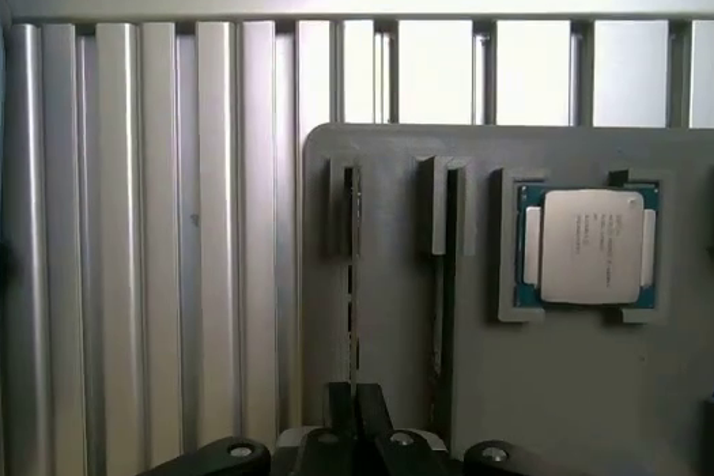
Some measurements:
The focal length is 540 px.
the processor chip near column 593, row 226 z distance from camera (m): 0.196
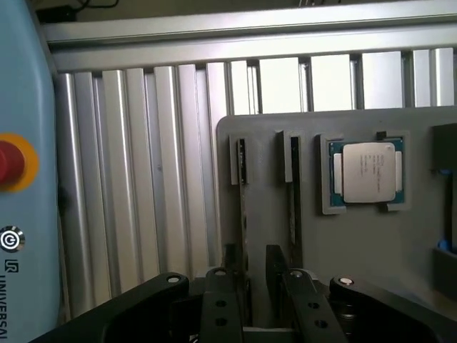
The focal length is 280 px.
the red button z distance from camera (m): 0.163
